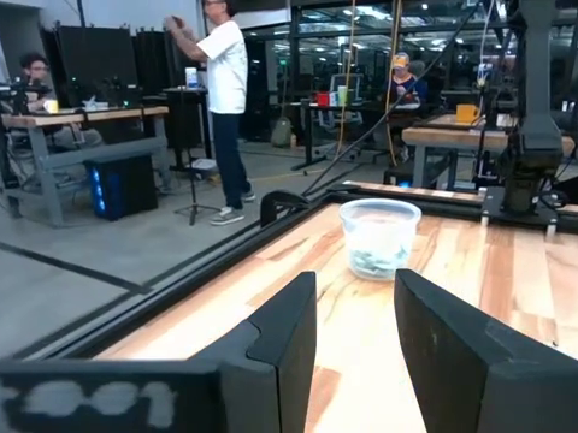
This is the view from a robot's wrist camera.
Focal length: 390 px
Question: I want to know how far the spot at (441, 223) is from the camera. I need it in meters. Use a full sentence.
Answer: The camera is separated from the spot at (441, 223) by 0.69 metres.

Question: From where this photo was taken, how far away is the spot at (192, 123) (meters)? Use a full sentence.
Answer: In this image, the depth of the spot at (192, 123) is roughly 3.68 metres.

Question: Which of the spot at (565, 215) and the spot at (269, 307) is at the front, depth-wise? Use a full sentence.
Answer: Of the spot at (565, 215) and the spot at (269, 307), the shallower in depth is the spot at (269, 307).

Question: Estimate how far from the lens the spot at (205, 201) is. I need it in meters. Use a full sentence.
Answer: The range from the camera to the spot at (205, 201) is 3.60 metres.

